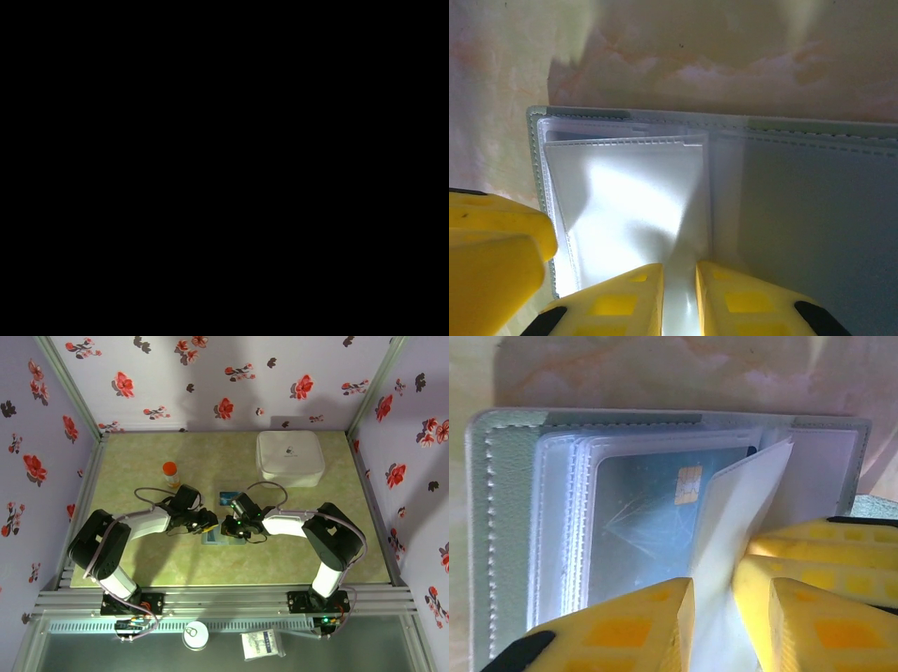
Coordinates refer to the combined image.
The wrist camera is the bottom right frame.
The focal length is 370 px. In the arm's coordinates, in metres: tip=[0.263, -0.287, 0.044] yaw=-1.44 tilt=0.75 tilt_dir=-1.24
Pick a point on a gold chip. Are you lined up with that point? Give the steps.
Gold chip: pixel (688, 485)
Going straight down, the gripper lands at: (703, 552)
Error right in the picture: about 0.000 m
Error up in the picture: about 0.019 m
Picture right, in the arm's axes = (cos(yaw), sin(yaw)) = (cos(-1.44), sin(-1.44)) = (0.130, -0.991)
Picture up, in the arm's axes = (-sin(yaw), cos(yaw)) = (0.991, 0.130)
Move = error right * picture right + error up * picture up = 0.000 * (0.130, -0.991) + 0.019 * (0.991, 0.130) = (0.019, 0.002) m
New position = tip + move = (0.263, -0.287) + (0.019, 0.002) = (0.282, -0.285) m
Length of the move = sqrt(0.019^2 + 0.002^2) = 0.019 m
Lined up (within 0.02 m)? 0.019 < 0.02, so yes
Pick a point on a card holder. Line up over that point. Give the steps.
Card holder: pixel (506, 515)
Going straight down, the gripper lands at: (703, 552)
Error right in the picture: about -0.042 m
Error up in the picture: about 0.023 m
Picture right, in the arm's axes = (cos(yaw), sin(yaw)) = (cos(-1.44), sin(-1.44)) = (0.130, -0.991)
Picture up, in the arm's axes = (-sin(yaw), cos(yaw)) = (0.991, 0.130)
Move = error right * picture right + error up * picture up = -0.042 * (0.130, -0.991) + 0.023 * (0.991, 0.130) = (0.017, 0.045) m
New position = tip + move = (0.263, -0.287) + (0.017, 0.045) = (0.280, -0.242) m
Length of the move = sqrt(0.017^2 + 0.045^2) = 0.048 m
Lined up to begin with (within 0.02 m)? 0.048 >= 0.02, so no
